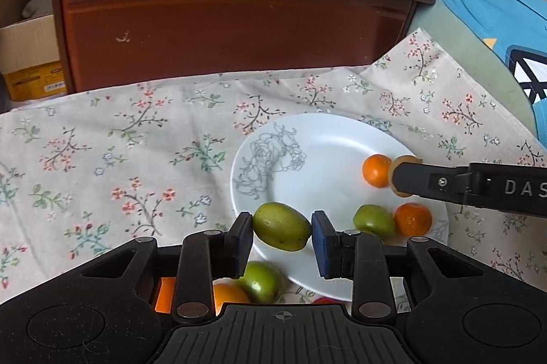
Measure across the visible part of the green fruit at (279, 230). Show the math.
True size ≈ 2.1 cm
Opposite edges: (272, 247), (290, 207)
Size in pixels = √((290 − 272)² + (247 − 207)²) = 44 px
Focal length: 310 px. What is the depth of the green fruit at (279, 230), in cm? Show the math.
Distance from the camera = focal length × true size / size in pixels = 310 × 2.1 / 44 = 14.8 cm
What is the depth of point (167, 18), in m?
0.280
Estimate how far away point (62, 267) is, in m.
0.173
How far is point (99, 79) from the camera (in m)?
0.290
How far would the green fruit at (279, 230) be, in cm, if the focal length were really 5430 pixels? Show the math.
Distance from the camera = focal length × true size / size in pixels = 5430 × 2.1 / 44 = 259.2 cm
